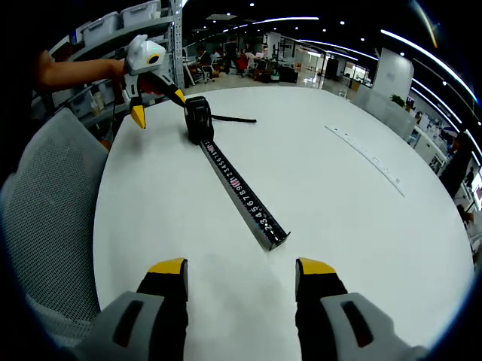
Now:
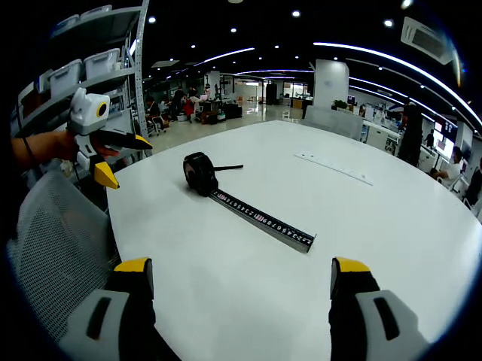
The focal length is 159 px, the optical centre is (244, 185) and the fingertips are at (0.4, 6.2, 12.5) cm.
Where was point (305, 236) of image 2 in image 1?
[276, 228]
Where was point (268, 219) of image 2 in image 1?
[243, 187]
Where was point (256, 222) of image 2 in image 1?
[228, 186]
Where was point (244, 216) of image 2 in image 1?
[220, 176]
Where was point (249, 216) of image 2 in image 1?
[225, 177]
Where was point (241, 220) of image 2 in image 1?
[216, 179]
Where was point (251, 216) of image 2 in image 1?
[226, 178]
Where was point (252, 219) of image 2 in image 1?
[226, 181]
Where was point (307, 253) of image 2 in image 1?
[270, 251]
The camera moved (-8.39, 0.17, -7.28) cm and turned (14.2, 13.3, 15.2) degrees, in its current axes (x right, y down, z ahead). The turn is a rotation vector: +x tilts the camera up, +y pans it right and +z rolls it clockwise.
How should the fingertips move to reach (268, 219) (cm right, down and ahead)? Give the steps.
Match in image 1: (243, 187)
Lens distortion: small
Corrected for the turn = (243, 187) rotated by (-14.2, -13.3, -15.2) degrees = (211, 233)
Disparity in x = 211 - 268 = -57 px
Pixels from centre = 211 - 244 = -33 px
Depth = (focal length × move right - pixels from centre × move ahead) / disparity = (159 × (-8.39) - (-33) × (-7.28)) / (-57) = (-1334.01 - 240.24) / (-57) = -1574.25 / (-57) = 27.6 cm
Right of the camera = (x - centre x) × depth / focal length = (268 - 244) × 27.6 / 159 = 4.2 cm
Down from the camera = (y - centre y) × depth / focal length = (219 - 185) × 27.6 / 159 = 5.9 cm
From the fingertips = (right, down, depth) - fingertips = (4.2, 5.9, 27.6) - (0.4, 6.2, 12.5) = (3.8, -0.3, 15.1) cm
Would closing now pinch that exact spot? no
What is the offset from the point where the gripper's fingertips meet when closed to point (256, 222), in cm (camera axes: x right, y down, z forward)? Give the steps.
Match in image 1: (228, 186)
Lens distortion: small
Corrected for the turn = (228, 186) rotated by (-14.2, -13.3, -15.2) degrees = (194, 237)
Disparity in x = 194 - 256 = -62 px
Pixels from centre = 194 - 244 = -50 px
Depth = (focal length × move right - pixels from centre × move ahead) / disparity = (159 × (-8.39) - (-50) × (-7.28)) / (-62) = (-1334.01 - 364) / (-62) = -1698.01 / (-62) = 27.4 cm
Right of the camera = (x - centre x) × depth / focal length = (256 - 244) × 27.4 / 159 = 2.1 cm
Down from the camera = (y - centre y) × depth / focal length = (222 - 185) × 27.4 / 159 = 6.4 cm
From the fingertips = (right, down, depth) - fingertips = (2.1, 6.4, 27.4) - (0.4, 6.2, 12.5) = (1.7, 0.2, 14.9) cm
Would closing now pinch that exact spot? no
